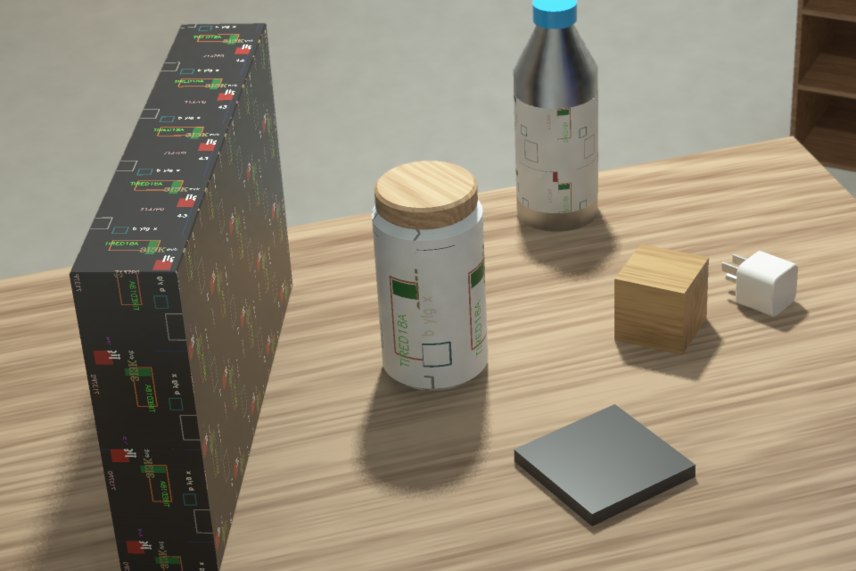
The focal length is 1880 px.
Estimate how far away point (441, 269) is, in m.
1.128
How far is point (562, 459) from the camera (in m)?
1.101
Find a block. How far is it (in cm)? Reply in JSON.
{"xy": [661, 299], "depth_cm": 118.7}
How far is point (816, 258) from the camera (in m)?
1.294
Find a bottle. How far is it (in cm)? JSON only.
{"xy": [556, 122], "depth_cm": 129.5}
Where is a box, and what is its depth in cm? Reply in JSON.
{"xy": [186, 298], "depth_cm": 96.0}
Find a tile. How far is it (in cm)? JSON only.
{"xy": [604, 464], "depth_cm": 109.4}
